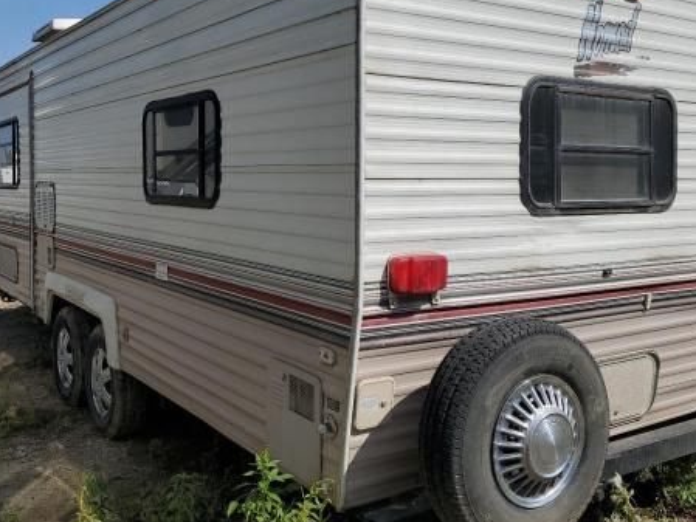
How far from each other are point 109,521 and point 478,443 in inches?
77.6

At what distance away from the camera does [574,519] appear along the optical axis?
323cm

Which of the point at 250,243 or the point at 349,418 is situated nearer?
the point at 349,418

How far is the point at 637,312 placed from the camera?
3.79m

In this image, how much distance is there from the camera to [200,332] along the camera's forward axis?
3.99 m

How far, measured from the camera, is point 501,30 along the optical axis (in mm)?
3170

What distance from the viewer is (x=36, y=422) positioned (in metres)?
5.79

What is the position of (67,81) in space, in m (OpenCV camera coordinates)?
(-2.02, -1.30, 5.92)

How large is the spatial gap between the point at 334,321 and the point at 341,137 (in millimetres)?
660

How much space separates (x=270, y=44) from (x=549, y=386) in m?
1.74

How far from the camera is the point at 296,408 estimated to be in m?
3.22

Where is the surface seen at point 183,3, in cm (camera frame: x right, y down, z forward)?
(-82, -128, 405)

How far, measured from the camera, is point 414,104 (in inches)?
116

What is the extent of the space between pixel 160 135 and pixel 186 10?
71 cm

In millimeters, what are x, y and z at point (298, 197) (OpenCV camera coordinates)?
(-191, -245, 3166)

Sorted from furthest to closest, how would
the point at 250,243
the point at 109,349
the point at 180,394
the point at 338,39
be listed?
the point at 109,349 > the point at 180,394 > the point at 250,243 > the point at 338,39

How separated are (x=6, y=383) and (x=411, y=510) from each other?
16.4ft

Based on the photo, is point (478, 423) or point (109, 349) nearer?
point (478, 423)

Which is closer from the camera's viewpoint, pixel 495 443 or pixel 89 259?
pixel 495 443

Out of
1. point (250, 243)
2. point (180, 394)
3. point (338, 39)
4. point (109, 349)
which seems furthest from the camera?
point (109, 349)

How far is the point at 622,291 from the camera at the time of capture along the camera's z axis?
12.2 feet

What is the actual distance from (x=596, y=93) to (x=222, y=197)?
1713 mm

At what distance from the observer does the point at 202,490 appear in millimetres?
4037
